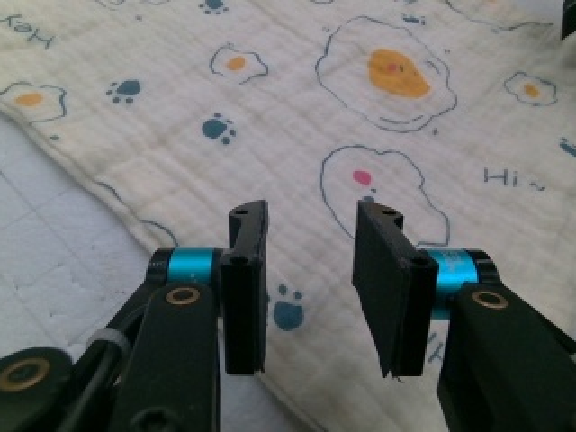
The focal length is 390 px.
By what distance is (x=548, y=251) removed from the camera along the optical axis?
0.161m

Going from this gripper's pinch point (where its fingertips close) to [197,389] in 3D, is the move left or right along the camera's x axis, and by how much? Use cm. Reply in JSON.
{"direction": "left", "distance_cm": 1.7}

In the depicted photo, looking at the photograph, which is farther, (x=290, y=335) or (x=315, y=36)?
(x=315, y=36)

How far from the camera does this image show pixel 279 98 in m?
0.186

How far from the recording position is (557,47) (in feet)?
0.843

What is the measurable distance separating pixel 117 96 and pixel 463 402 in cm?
16.9

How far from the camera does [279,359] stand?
119mm

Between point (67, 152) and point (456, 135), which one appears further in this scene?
point (456, 135)

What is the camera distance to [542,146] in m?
0.198

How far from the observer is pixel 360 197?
0.160 meters

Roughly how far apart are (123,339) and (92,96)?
0.451 feet

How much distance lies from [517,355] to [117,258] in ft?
0.377

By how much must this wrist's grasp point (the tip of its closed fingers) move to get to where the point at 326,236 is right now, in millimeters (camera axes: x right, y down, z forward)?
(9, 0, 33)

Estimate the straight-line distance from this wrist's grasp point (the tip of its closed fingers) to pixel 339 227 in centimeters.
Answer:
3.9

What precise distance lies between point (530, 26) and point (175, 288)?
1.000 ft

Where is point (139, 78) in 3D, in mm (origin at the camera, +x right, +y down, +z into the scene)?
(-69, -64, 177)

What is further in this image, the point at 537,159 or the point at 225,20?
the point at 225,20

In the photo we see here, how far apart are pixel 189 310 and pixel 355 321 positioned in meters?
0.078

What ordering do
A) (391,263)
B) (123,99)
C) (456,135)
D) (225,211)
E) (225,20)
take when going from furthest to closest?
(225,20)
(456,135)
(123,99)
(225,211)
(391,263)

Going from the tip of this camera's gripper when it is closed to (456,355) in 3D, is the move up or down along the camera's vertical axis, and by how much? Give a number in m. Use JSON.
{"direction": "down", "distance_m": 0.018}

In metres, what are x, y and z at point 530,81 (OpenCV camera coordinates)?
(0.139, -0.077, 0.228)

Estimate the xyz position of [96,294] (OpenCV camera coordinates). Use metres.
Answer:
(-0.060, 0.025, 0.121)

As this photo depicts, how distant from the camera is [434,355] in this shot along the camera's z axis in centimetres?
11.1

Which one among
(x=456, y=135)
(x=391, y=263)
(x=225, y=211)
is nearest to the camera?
(x=391, y=263)

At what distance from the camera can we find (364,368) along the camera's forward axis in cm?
12.2

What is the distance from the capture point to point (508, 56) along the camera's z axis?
0.791 feet
